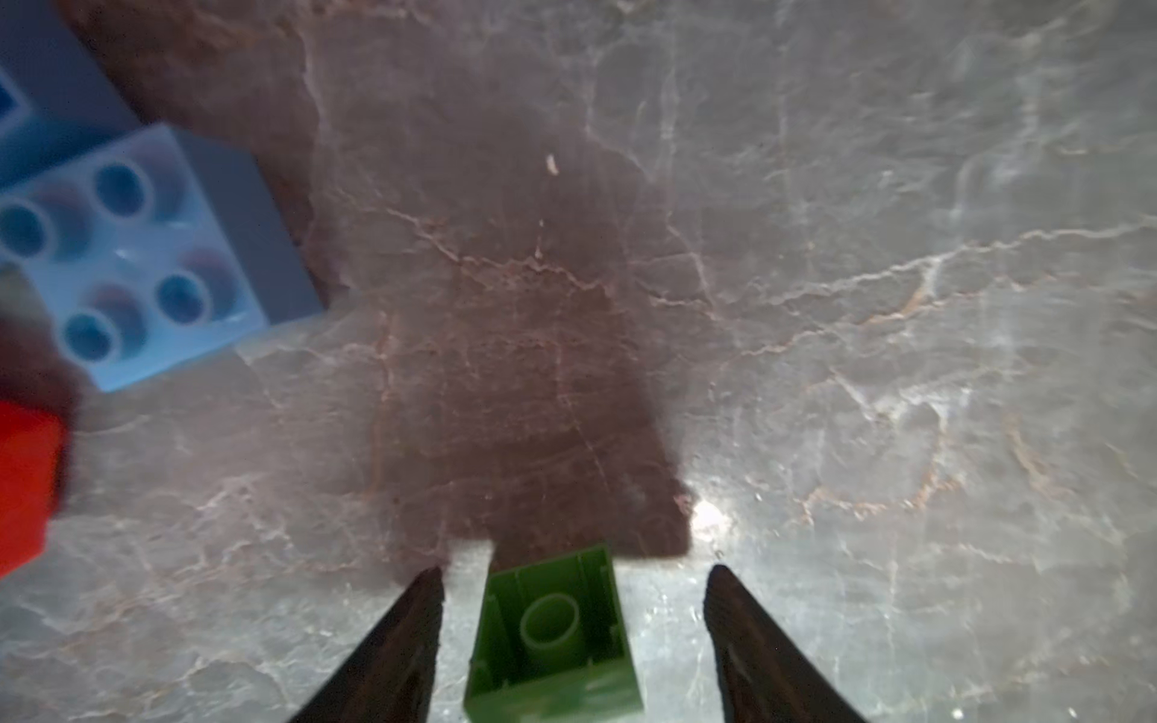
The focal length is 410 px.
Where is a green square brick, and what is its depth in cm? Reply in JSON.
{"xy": [552, 669], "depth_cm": 8.1}
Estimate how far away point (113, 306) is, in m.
0.065
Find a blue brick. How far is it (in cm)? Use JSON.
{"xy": [146, 239], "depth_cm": 6.4}
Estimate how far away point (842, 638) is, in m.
0.114
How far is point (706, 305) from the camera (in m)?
0.092
